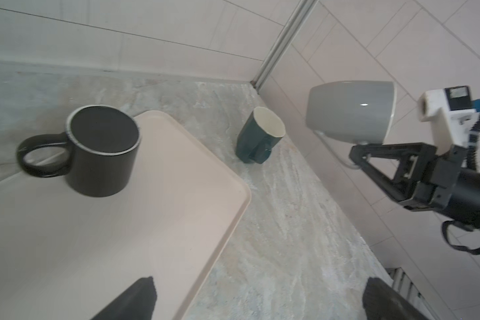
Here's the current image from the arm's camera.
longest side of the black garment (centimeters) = no black garment in this image
dark green mug (x, y) = 258,138
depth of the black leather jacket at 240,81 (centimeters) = no black leather jacket visible
grey mug pixel = 351,111
